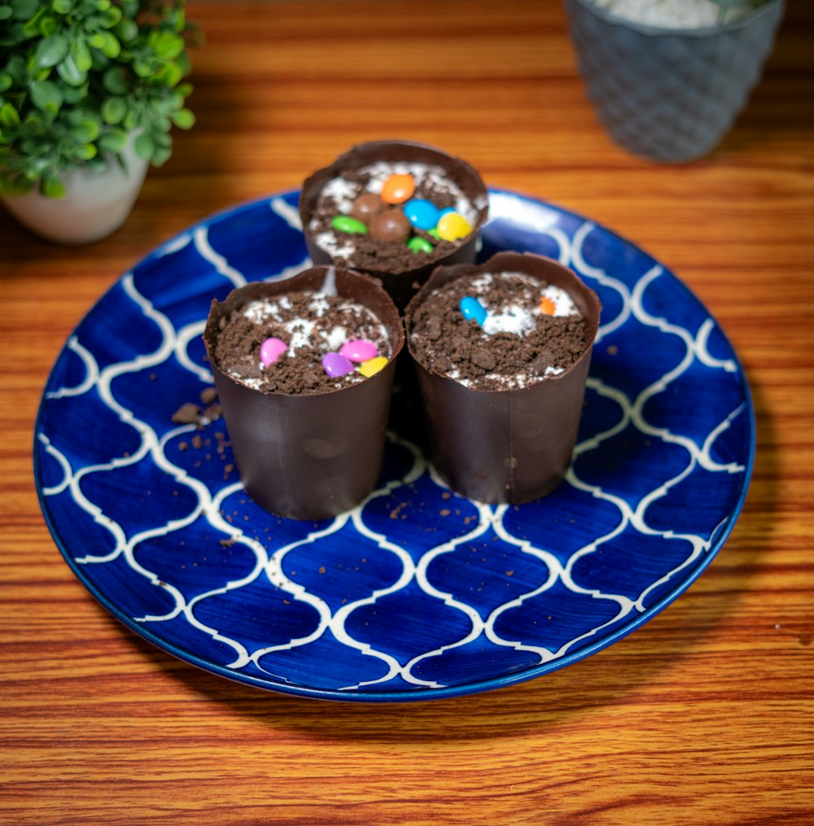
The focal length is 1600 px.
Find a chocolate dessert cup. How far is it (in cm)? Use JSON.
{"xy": [308, 426], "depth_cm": 53.5}
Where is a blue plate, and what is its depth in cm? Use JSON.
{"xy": [411, 532], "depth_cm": 55.9}
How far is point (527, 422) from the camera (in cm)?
54.1
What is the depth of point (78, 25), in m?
0.587
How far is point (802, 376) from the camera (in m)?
0.620
